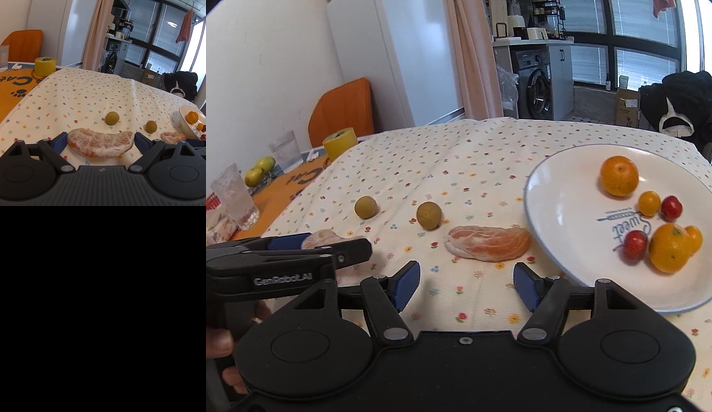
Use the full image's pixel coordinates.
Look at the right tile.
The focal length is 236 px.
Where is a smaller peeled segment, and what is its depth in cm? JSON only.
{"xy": [489, 242], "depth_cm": 17.8}
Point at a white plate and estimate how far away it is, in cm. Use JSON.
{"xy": [563, 203], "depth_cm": 20.7}
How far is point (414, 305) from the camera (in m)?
0.167
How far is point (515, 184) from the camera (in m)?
0.263
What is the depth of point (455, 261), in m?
0.195
